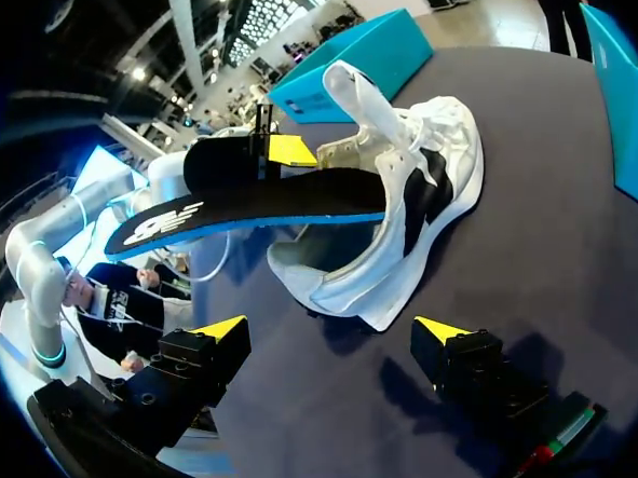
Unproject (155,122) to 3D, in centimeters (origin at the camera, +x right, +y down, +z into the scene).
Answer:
(-506.7, -353.8, 495.5)

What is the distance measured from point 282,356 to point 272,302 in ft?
0.294

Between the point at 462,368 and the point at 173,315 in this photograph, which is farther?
the point at 173,315

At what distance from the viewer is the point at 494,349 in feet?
0.200

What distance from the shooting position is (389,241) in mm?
159

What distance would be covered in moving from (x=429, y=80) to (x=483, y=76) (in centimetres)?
11.6

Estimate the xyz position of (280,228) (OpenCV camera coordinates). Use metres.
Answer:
(-0.073, -0.020, 0.420)

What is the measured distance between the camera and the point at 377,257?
159 millimetres

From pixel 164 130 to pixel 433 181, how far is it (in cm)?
771.7

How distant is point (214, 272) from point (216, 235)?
16.9 centimetres

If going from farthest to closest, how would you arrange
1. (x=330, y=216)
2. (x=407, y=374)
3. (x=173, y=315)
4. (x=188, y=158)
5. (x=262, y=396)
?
(x=173, y=315), (x=262, y=396), (x=188, y=158), (x=407, y=374), (x=330, y=216)

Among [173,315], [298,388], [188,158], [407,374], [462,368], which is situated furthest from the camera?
[173,315]

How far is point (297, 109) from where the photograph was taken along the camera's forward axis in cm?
54.2

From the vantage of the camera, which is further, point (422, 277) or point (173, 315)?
point (173, 315)

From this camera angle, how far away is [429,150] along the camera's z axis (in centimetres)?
17.5

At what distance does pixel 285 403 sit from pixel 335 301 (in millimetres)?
182

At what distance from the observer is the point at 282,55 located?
17.145 ft

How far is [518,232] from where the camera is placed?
14.7 centimetres

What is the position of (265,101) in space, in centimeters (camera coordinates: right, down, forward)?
(-63.2, -155.0, 219.4)

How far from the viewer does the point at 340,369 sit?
21.2 cm

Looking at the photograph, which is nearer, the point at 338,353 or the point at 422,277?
the point at 422,277

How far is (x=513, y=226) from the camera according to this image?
153 mm

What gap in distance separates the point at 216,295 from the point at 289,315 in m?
0.284
